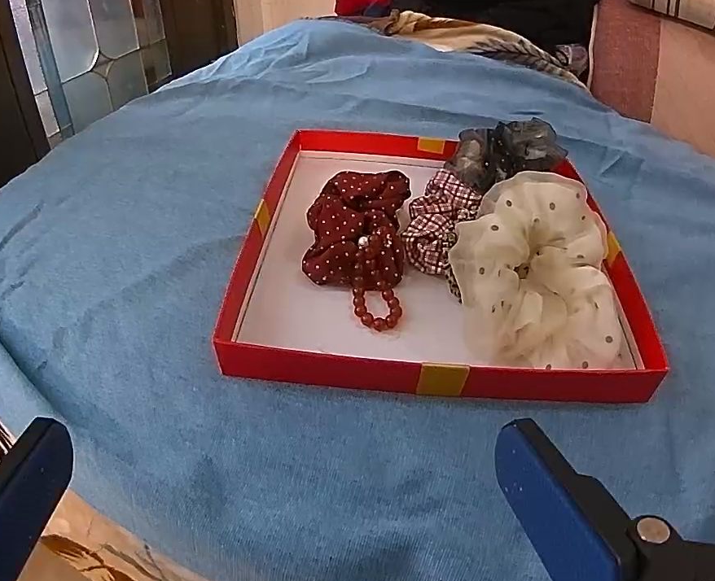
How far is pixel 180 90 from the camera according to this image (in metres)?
0.598

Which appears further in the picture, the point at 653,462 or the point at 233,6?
the point at 233,6

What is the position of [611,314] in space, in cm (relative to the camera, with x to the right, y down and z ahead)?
(14.8, 1.5, 26.4)

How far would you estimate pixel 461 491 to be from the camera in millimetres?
229

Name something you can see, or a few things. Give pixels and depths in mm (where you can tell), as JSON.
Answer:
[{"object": "red bead bracelet", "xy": [377, 302]}, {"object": "checked scrunchie", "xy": [432, 229], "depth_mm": 332}, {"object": "blue blanket", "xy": [143, 302], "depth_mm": 314}, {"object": "dark red dotted scrunchie", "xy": [355, 229], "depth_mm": 328}, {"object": "large cream dotted scrunchie", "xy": [533, 268], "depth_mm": 288}, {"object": "grey sheer scrunchie", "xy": [509, 143], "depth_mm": 400}]

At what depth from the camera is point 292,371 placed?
0.873 feet

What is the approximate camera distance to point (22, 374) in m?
0.257

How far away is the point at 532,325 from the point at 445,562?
137mm

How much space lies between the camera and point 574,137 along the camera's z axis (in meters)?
0.541

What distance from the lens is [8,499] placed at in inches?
2.73

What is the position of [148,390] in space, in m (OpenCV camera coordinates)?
(-0.120, 0.059, 0.268)

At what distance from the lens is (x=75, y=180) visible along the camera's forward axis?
1.423ft

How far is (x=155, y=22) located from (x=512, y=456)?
3.707ft

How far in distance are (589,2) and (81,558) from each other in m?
1.031

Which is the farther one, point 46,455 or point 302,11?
point 302,11

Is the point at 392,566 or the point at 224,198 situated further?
the point at 224,198

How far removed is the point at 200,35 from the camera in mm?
1056

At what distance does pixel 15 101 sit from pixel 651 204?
0.963 meters
